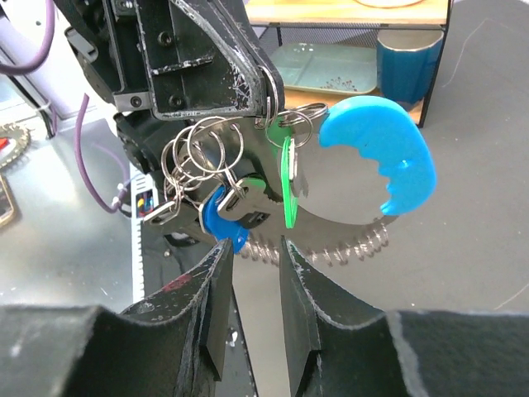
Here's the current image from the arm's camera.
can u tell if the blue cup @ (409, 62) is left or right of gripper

That's right.

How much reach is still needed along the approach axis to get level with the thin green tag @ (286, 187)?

0.3 in.

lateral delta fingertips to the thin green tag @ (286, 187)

About 0.5 in right, I think.

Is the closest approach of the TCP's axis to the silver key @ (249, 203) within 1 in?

yes

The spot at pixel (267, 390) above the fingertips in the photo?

No.

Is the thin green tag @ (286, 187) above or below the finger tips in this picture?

The thin green tag @ (286, 187) appears above the finger tips in the picture.

